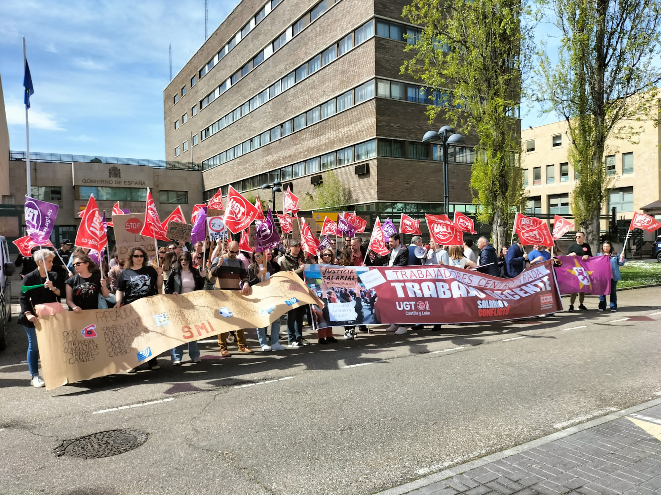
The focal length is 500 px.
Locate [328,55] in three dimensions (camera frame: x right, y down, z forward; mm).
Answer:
(-125, -13146, 34125)

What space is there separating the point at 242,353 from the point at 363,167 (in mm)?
23824

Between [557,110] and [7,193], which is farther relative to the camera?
[7,193]

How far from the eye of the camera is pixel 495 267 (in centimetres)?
1137

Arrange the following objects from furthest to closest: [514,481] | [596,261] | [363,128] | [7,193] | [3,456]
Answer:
[7,193] > [363,128] > [596,261] > [3,456] > [514,481]

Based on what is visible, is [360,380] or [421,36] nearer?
[360,380]

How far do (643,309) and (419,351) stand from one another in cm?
772

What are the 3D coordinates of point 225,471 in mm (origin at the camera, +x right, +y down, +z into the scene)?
(-818, 1747, 3881)

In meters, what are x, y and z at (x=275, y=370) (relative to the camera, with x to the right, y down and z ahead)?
(-0.77, 1.75, 7.05)

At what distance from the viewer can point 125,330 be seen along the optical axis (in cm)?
694

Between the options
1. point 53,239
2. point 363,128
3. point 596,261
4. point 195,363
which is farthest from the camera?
point 363,128

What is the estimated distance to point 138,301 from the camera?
23.8 feet

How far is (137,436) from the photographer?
4660 millimetres

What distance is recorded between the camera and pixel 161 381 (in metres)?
6.63

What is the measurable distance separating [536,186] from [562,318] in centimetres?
4714

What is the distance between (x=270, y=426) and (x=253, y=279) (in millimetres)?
4472

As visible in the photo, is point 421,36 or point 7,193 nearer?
point 421,36

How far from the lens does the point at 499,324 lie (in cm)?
1097

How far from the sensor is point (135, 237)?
8.62 meters

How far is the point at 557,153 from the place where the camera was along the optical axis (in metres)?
52.2

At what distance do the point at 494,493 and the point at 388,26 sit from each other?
30.9 metres

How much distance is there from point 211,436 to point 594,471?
3200 millimetres

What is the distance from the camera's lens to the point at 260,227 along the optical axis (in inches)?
383
